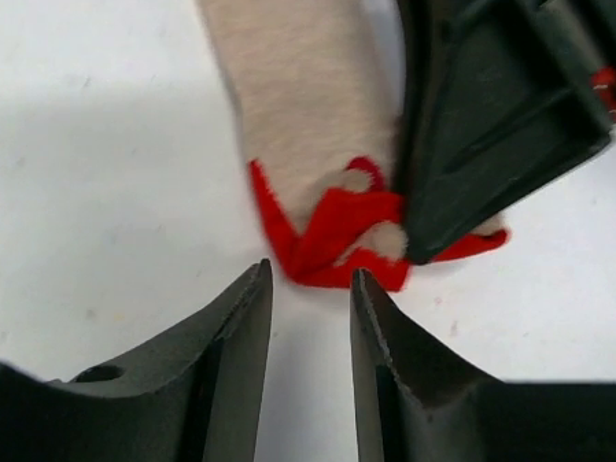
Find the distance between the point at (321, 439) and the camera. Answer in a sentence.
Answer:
The point at (321, 439) lies at roughly 0.193 m from the camera.
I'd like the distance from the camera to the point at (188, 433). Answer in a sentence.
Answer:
From the viewpoint of this photo, the point at (188, 433) is 0.066 m away.
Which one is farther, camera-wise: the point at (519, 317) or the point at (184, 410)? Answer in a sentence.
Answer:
Of the point at (519, 317) and the point at (184, 410), the one farther from the camera is the point at (519, 317).
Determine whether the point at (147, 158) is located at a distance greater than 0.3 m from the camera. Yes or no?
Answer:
no
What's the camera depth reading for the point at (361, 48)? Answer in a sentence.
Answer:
The point at (361, 48) is at a depth of 0.237 m.
